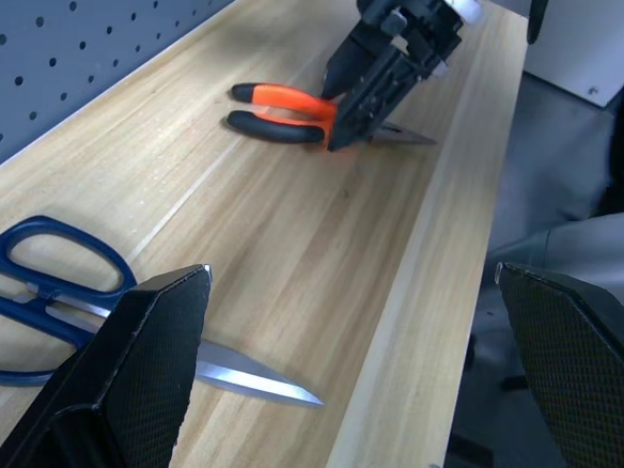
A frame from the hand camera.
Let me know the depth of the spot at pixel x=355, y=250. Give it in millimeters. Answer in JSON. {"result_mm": 255}
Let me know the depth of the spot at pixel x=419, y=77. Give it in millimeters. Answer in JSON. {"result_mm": 268}
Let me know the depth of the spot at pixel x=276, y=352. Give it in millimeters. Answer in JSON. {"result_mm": 208}
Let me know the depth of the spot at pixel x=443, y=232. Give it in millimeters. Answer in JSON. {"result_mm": 280}
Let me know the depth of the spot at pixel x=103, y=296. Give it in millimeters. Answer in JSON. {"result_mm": 200}
